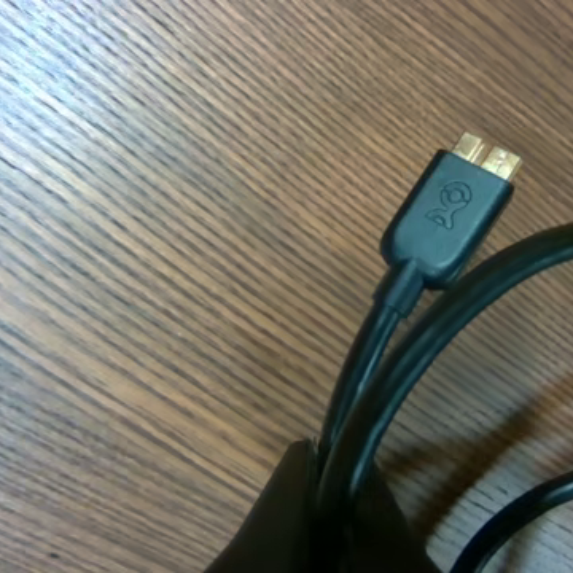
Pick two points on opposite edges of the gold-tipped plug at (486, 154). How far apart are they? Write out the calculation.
True size ~ 1.1 cm
Opposite edges: (459, 141), (516, 170)
Size in the image = sqrt((516 - 459)**2 + (170 - 141)**2) = 64 px
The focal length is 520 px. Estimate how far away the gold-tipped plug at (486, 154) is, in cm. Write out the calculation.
Depth = focal length * true size / size in the image = 520 * 1.1 / 64 = 8.9 cm
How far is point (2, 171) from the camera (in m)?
0.101
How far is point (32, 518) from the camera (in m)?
0.107
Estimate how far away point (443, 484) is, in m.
0.125
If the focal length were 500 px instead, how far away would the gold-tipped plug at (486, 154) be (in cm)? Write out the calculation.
Depth = focal length * true size / size in the image = 500 * 1.1 / 64 = 8.6 cm
